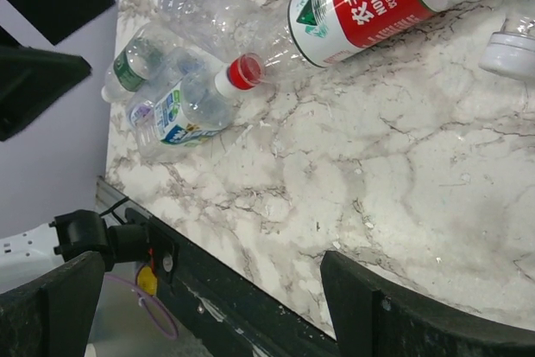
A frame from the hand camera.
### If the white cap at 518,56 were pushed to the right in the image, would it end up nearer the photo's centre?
no

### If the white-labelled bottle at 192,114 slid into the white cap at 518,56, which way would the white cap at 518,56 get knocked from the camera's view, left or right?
right

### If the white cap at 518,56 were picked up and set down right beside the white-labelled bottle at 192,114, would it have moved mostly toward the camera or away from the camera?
away from the camera

